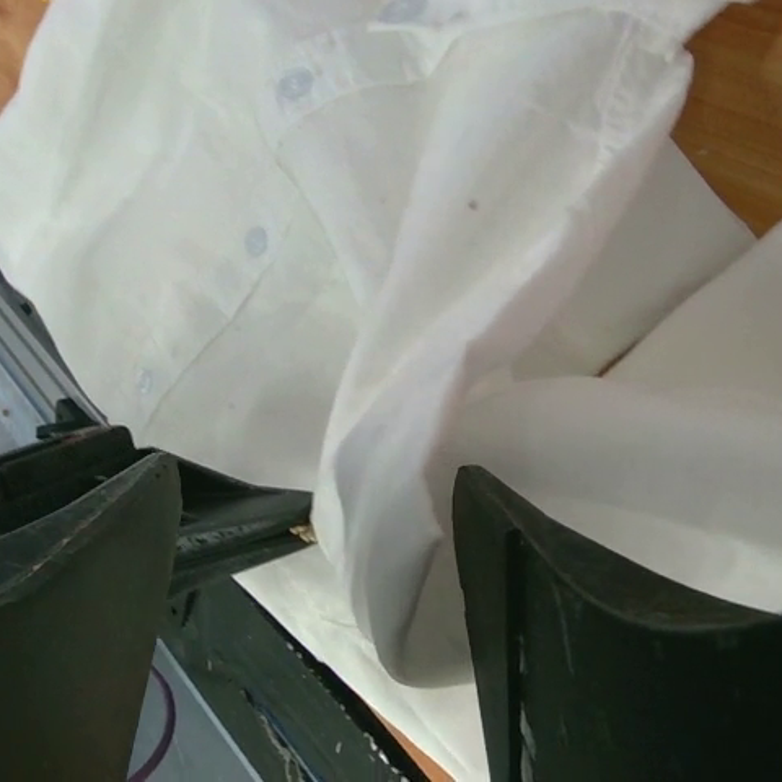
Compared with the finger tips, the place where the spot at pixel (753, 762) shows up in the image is lower.
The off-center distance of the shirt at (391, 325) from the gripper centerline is 1.8 centimetres to the right.
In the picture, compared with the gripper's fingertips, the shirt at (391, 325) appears higher.
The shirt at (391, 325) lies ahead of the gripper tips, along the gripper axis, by 3.7 centimetres.
